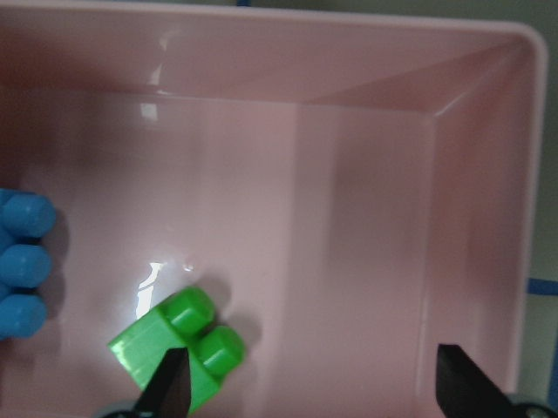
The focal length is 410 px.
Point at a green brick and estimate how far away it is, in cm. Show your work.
Pixel: (161, 342)
Endpoints: (149, 311), (214, 394)
Apparent size = √((214 - 149)² + (394 - 311)²) = 105 px
Actual size ≈ 6.2 cm
Distance from the camera = focal length · actual size / apparent size = 410 · 6.2 / 105 = 24.2 cm
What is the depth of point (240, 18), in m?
0.168
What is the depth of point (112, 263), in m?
0.270
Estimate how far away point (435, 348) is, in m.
0.242
